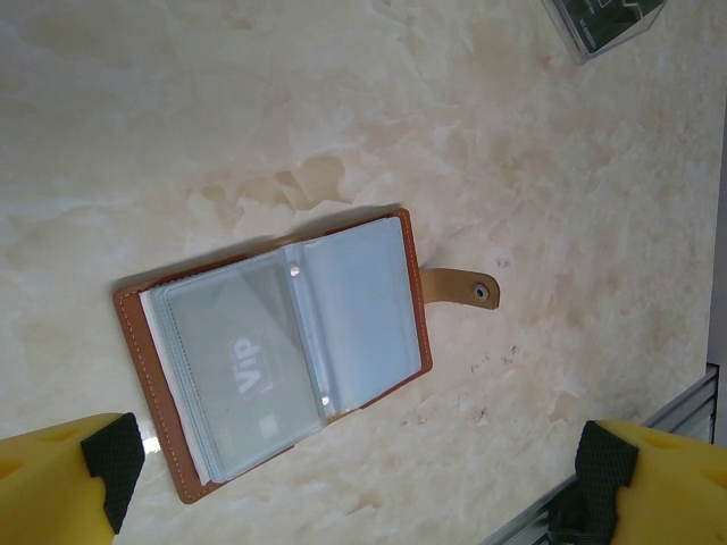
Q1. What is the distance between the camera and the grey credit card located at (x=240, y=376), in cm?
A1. 20.3 cm.

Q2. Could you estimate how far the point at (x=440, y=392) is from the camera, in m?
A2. 0.297 m, roughly.

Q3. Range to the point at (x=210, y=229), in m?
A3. Its depth is about 0.200 m.

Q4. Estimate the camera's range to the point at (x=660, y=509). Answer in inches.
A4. Roughly 2.8 in.

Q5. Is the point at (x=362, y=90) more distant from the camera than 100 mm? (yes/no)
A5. yes

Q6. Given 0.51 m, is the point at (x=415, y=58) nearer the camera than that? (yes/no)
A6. yes

